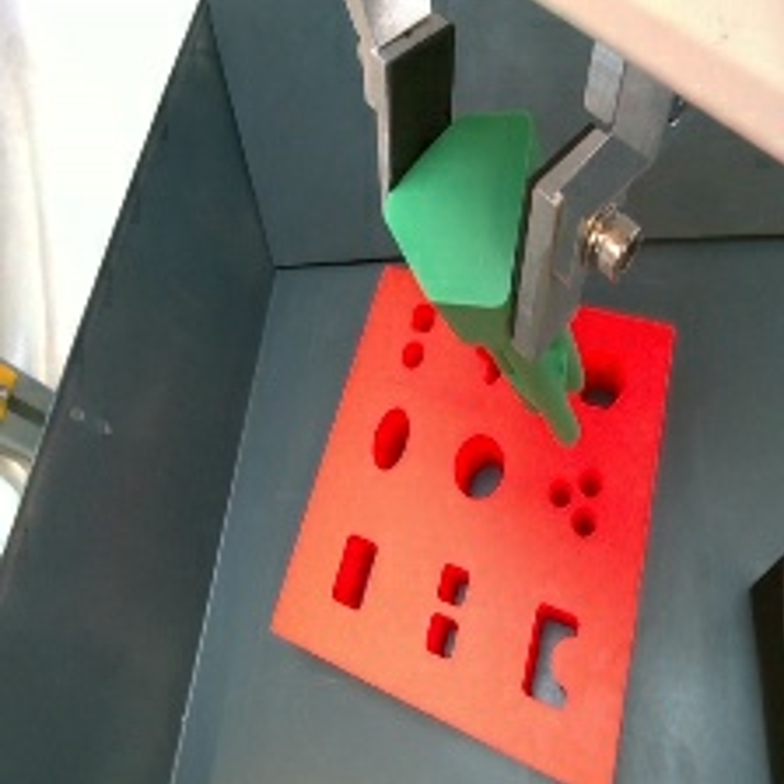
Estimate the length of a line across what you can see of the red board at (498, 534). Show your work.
Actual span ≈ 22.8 cm
Endpoints: (313, 496), (642, 564)
Span in the image = √((642 − 313)² + (564 − 496)²) = 336 px
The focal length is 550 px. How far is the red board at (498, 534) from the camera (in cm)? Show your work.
Depth = focal length × actual span ÷ span in the image = 550 × 22.8 ÷ 336 = 37.3 cm
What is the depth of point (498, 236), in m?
0.133
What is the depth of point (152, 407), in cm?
42.7
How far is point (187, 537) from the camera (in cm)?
44.3
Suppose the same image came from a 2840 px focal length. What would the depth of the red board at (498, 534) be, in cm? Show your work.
Depth = focal length × actual span ÷ span in the image = 2840 × 22.8 ÷ 336 = 192.7 cm
